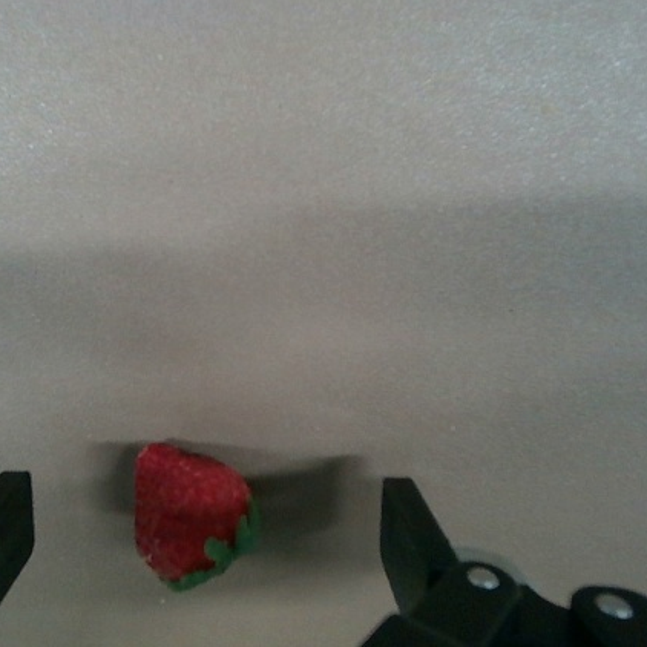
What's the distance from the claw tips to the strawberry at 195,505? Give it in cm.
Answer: 2.0 cm
